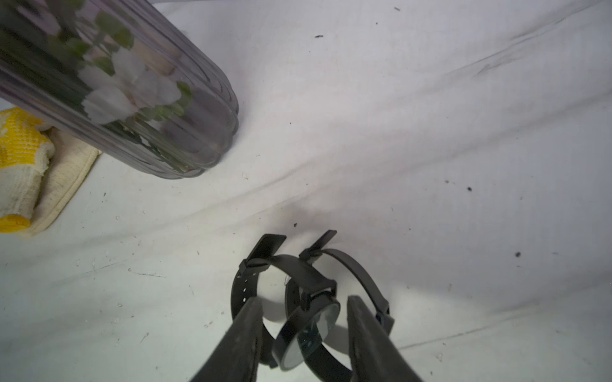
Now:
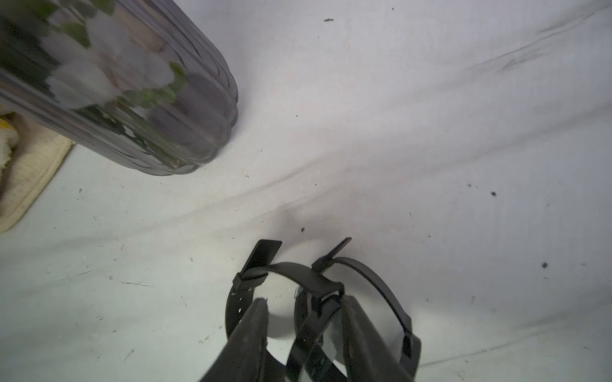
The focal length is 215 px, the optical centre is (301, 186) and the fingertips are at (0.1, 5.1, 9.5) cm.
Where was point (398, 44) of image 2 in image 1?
[381, 55]
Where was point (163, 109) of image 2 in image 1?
[173, 122]
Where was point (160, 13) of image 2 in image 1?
[171, 43]
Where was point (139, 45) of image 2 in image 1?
[152, 70]
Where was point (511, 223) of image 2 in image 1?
[486, 216]
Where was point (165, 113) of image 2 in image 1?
[174, 125]
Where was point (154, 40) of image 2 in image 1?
[165, 66]
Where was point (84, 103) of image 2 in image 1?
[110, 119]
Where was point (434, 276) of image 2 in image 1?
[414, 266]
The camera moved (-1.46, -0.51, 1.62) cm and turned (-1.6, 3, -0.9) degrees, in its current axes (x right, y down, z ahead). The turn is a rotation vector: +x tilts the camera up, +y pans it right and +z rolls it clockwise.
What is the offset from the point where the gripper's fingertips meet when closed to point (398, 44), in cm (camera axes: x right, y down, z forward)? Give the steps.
Match in image 1: (381, 55)
Lens distortion: small
With the camera's turn undone = (381, 55) rotated by (1.6, -3, 0.9) degrees = (372, 50)
Parallax in x = 372 − 398 = -26 px
Pixels from centre = 372 − 301 = 71 px
Depth = (focal length × move right − pixels from centre × move ahead) ÷ parallax = (215 × (-1.46) − 71 × 1.62) ÷ (-26) = (-313.9 − 115.02) ÷ (-26) = -428.92 ÷ (-26) = 16.5 cm
Right of the camera ≈ 7.4 cm
Down from the camera ≈ -10.2 cm
From the fingertips = (right, down, depth) − fingertips = (7.4, -10.2, 16.5) − (0.1, 5.1, 9.5) = (7.3, -15.3, 7.0) cm
If I closed now, would that point be between the fingertips? no
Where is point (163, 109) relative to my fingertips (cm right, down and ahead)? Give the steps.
Match in image 1: (173, 122)
Lens distortion: small
With the camera's turn undone = (173, 122) rotated by (1.6, -3, 0.9) degrees = (157, 111)
Parallax in x = 157 − 163 = -6 px, too small to triangulate
Depth ≈ 11.2 cm
Right of the camera ≈ -7.2 cm
Down from the camera ≈ -3.7 cm
From the fingertips = (right, down, depth) − fingertips = (-7.2, -3.7, 11.2) − (0.1, 5.1, 9.5) = (-7.3, -8.8, 1.7) cm
If I closed now, would that point be between the fingertips? no
